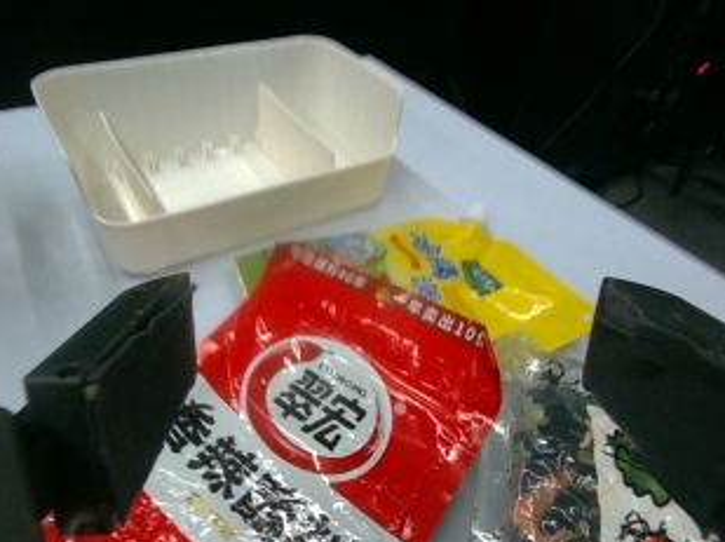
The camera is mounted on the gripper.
how long is the white divided tray at (228, 141)
Measure in cm.
25.9
Quick one: depth of the white divided tray at (228, 141), in cm?
45.3
